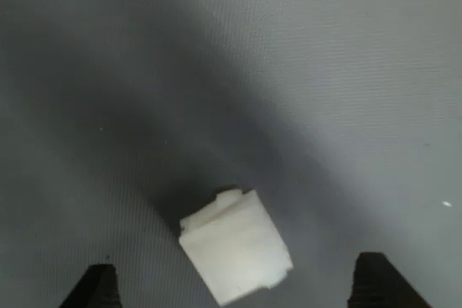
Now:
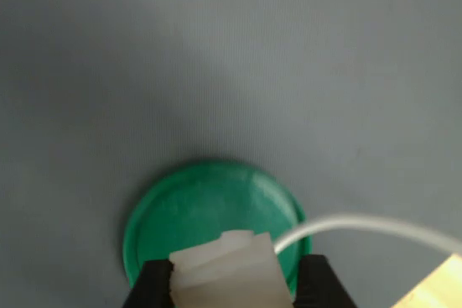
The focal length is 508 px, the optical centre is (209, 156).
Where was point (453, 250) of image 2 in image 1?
out of view
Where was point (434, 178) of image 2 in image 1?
out of view
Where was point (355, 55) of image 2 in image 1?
out of view
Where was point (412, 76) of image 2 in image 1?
out of view
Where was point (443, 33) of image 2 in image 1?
out of view
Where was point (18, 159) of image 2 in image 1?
out of view
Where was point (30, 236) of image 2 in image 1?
out of view
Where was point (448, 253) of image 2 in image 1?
out of view
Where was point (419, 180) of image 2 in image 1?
out of view
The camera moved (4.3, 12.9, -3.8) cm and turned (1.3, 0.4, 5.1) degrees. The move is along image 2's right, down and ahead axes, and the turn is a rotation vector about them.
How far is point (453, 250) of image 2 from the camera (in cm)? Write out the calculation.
Same point in image 1: out of view, so can't triangulate
Estimated depth ≈ 24.5 cm
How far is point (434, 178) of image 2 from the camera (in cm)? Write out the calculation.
Same point in image 1: out of view, so can't triangulate
Estimated depth ≈ 23.2 cm
